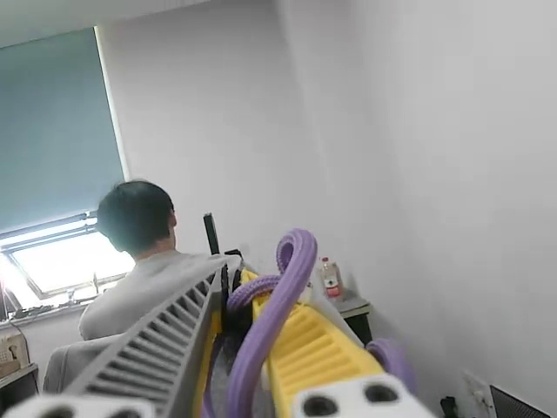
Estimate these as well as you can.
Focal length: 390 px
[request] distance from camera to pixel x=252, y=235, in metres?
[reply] 1.979
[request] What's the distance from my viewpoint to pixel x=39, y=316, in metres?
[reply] 2.190
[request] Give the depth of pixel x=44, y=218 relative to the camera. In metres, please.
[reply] 2.032
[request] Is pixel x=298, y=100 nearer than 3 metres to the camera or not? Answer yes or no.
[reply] Yes
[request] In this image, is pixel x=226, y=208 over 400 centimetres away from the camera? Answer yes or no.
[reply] No
